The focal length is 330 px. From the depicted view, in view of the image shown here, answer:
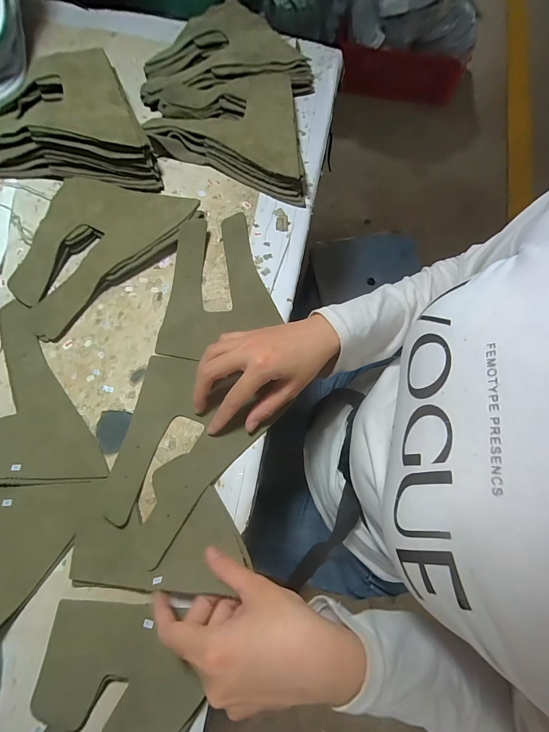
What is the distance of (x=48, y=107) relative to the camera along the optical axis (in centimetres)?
37.4

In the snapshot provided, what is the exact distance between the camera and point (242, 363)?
28.7 centimetres

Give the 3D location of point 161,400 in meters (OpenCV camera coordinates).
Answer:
(-0.114, 0.035, 0.322)

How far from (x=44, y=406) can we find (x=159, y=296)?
15.9 cm

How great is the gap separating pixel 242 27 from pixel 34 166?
0.324m

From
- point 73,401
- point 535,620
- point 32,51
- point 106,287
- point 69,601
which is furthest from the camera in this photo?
point 32,51

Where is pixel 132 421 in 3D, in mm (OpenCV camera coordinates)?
(-138, 55, 310)

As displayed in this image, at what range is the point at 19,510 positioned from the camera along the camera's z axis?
0.913 ft

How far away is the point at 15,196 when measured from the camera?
1.277 ft

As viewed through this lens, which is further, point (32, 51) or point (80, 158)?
point (32, 51)

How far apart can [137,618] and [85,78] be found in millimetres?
558

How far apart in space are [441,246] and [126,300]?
1.666 m

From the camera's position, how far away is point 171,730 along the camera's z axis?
0.229 m

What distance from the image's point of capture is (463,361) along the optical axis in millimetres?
201

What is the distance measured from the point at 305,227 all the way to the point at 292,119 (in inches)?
5.21

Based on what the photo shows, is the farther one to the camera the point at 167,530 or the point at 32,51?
the point at 32,51

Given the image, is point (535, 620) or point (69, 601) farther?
point (69, 601)

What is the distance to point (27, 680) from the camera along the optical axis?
0.241 meters

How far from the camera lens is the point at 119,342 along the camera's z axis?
0.340 m

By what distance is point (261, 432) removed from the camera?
31.2 centimetres

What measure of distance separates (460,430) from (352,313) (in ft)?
0.542

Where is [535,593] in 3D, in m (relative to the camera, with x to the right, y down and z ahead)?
(0.114, 0.100, 0.140)

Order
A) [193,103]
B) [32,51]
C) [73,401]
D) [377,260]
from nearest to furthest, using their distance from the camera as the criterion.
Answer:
[73,401] < [193,103] < [32,51] < [377,260]
